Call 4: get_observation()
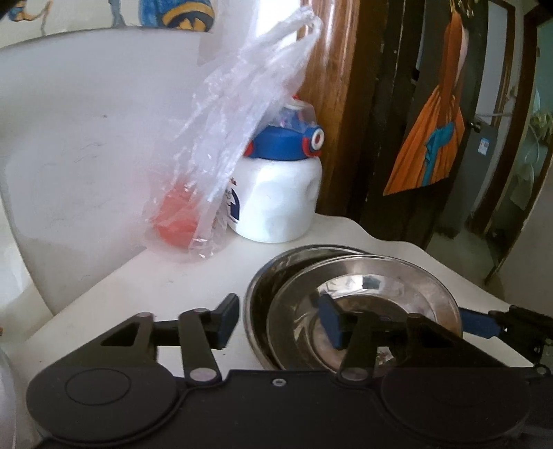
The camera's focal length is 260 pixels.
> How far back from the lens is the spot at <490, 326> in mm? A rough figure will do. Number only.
139
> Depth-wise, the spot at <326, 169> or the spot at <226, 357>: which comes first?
spot at <226, 357>
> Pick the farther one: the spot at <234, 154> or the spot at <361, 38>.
spot at <361, 38>
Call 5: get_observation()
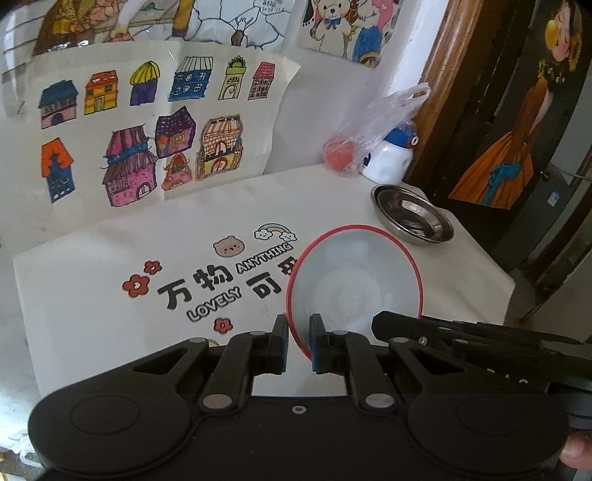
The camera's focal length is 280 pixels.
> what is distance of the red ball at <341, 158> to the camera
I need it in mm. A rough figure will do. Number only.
536
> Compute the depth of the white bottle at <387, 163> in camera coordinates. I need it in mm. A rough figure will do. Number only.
544
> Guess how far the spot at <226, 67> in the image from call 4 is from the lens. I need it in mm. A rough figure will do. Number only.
167
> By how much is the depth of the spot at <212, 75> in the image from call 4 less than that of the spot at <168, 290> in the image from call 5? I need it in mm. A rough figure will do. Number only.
103
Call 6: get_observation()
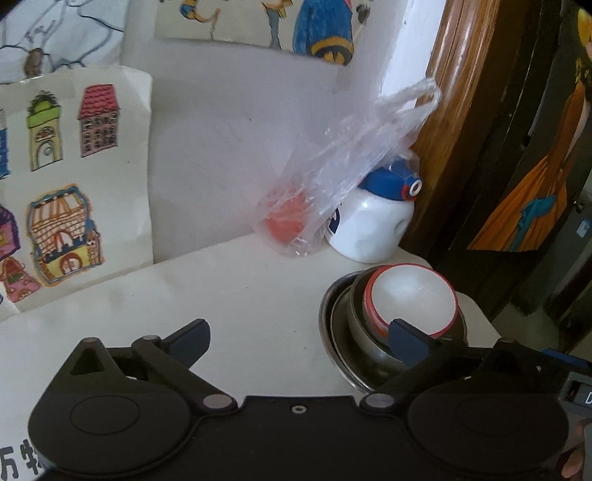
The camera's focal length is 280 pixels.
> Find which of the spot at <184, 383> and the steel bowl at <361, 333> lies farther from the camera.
steel bowl at <361, 333>
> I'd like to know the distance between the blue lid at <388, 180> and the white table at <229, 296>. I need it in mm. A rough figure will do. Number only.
221
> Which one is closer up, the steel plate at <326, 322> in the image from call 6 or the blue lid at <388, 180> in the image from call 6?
steel plate
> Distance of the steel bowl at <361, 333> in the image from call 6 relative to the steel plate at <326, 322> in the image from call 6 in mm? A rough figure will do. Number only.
37
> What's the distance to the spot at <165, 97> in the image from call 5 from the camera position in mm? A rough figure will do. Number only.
269
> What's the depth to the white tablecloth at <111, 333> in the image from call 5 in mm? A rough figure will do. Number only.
218
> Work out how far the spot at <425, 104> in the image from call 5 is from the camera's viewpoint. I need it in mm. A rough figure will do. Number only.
526
